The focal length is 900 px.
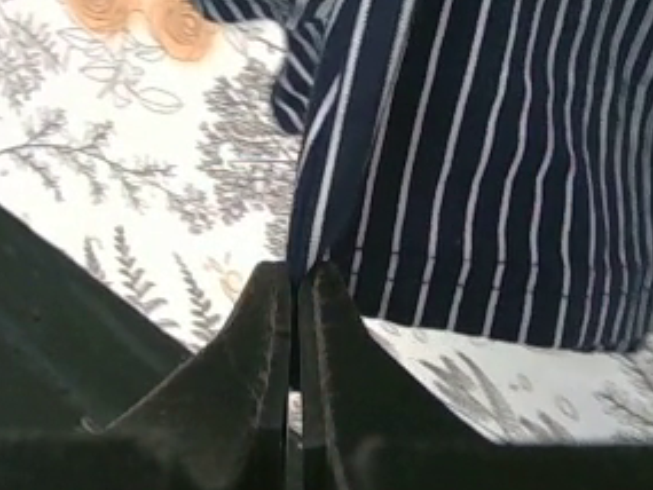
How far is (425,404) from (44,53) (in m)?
0.287

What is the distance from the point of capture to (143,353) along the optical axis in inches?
13.93

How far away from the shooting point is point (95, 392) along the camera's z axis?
37.8 centimetres

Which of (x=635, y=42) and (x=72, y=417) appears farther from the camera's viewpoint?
(x=72, y=417)

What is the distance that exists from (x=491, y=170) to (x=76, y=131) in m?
0.194

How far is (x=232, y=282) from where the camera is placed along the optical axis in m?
0.315

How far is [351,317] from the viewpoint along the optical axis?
0.117 meters

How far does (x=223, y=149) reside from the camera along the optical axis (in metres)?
0.299

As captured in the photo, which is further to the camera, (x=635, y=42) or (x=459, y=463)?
(x=635, y=42)

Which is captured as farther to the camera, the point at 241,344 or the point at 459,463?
the point at 241,344

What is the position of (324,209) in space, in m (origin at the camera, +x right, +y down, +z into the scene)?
(0.000, -0.006, 0.144)

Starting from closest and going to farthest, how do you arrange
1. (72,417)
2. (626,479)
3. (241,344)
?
(626,479), (241,344), (72,417)

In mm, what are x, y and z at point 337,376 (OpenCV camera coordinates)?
(1, 14, 96)

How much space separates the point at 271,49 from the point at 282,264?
148mm

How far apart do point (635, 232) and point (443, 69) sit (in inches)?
2.50

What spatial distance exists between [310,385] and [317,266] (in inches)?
1.77

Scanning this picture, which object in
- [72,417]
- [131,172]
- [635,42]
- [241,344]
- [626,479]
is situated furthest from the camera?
[72,417]

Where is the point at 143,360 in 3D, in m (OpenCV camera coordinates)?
(-0.072, 0.045, 0.355)

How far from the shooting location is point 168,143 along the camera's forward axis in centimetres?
31.3

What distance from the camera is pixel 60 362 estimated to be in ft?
1.268

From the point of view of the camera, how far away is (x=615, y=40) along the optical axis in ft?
0.668

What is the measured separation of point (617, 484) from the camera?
3.4 cm

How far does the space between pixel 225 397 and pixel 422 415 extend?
0.019 meters
